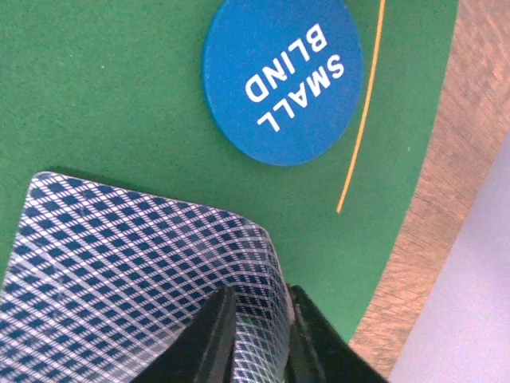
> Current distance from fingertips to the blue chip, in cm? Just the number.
6.8
